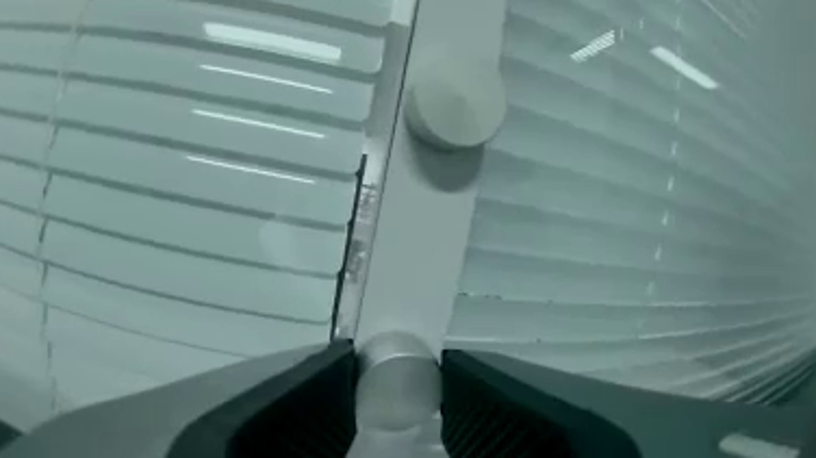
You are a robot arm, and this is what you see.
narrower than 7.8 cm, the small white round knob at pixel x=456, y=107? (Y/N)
Y
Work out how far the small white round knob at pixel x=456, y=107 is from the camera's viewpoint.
0.105 m
